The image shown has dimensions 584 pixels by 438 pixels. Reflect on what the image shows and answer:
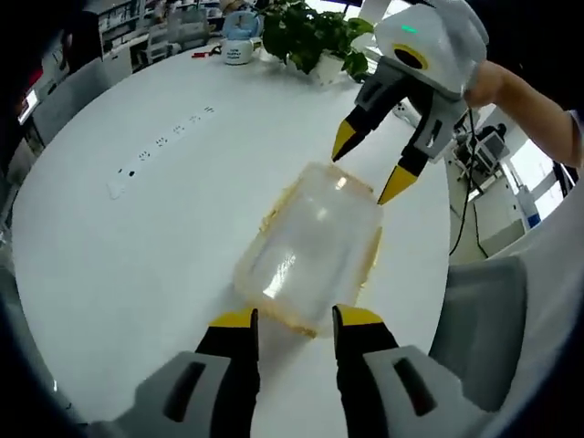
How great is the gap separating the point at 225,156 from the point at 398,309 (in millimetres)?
361

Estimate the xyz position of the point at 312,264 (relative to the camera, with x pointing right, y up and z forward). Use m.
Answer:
(0.022, -0.058, 0.242)

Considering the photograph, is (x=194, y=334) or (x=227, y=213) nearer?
(x=194, y=334)

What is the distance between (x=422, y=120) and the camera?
0.123 metres

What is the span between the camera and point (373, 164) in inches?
14.42

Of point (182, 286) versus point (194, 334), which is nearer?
point (194, 334)

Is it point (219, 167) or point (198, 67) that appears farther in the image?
point (198, 67)

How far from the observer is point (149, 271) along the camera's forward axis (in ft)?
0.603

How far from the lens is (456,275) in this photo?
11.19 inches

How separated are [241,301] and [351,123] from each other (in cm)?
22.5

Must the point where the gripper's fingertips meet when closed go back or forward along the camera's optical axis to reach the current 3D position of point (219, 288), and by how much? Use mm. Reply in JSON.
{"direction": "forward", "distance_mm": 77}

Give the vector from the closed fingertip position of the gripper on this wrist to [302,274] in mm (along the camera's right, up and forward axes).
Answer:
(11, -18, 108)

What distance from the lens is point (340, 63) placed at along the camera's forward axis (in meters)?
0.407

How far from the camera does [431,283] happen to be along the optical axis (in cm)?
27.1

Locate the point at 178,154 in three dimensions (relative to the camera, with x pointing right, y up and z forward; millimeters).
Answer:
(-196, 107, 268)

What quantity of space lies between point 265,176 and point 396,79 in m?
0.222

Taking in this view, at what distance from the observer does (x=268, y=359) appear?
0.176 metres

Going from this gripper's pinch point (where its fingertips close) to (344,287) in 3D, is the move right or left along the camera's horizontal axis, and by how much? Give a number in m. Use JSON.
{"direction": "right", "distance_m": 0.067}

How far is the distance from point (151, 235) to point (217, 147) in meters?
0.179

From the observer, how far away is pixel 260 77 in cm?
45.1

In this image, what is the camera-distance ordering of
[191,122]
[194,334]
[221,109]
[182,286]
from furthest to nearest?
[221,109]
[191,122]
[182,286]
[194,334]

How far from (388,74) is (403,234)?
0.857 ft

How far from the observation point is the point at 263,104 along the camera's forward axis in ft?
1.241

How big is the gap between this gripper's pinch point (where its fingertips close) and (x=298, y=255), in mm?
119

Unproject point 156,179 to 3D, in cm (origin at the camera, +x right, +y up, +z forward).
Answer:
(-21.7, 6.1, 24.0)

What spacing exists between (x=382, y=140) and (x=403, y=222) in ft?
0.771

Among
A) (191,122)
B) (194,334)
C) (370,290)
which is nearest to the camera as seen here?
(194,334)
